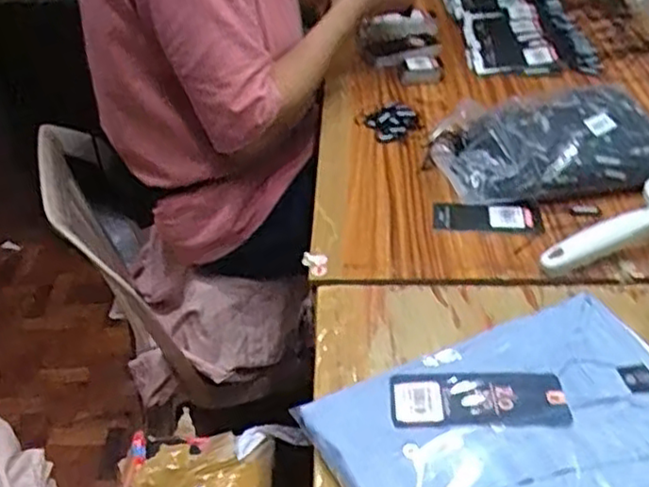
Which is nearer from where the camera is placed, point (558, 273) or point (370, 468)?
point (370, 468)

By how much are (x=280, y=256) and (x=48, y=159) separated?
41.3 cm

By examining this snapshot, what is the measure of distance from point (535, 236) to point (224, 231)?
446 mm

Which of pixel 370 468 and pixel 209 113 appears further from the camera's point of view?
pixel 209 113

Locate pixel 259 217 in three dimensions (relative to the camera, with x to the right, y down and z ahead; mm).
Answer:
(-89, -36, 938)

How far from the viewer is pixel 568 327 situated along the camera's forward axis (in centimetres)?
53.5

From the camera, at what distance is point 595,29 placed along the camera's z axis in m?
1.064

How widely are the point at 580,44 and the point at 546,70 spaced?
95mm

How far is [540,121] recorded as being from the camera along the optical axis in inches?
30.02

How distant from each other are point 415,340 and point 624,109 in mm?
393

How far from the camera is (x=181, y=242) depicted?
3.276 feet

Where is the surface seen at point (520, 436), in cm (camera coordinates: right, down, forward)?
(13.0, 12.8, 45.7)

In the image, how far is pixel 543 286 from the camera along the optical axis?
23.97 inches

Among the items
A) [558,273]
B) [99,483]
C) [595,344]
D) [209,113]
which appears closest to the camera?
[595,344]

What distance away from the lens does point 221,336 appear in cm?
104.2

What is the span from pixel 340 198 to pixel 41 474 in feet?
2.143

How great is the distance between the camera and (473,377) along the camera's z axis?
0.498m

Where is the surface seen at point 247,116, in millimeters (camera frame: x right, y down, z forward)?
(-90, -148, 792)

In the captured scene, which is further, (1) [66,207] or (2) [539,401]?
(1) [66,207]

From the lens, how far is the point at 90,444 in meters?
1.535

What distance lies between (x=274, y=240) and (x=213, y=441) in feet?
1.021

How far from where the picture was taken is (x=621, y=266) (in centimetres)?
63.7

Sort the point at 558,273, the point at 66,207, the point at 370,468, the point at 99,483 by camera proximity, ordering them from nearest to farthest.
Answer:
the point at 370,468
the point at 558,273
the point at 66,207
the point at 99,483
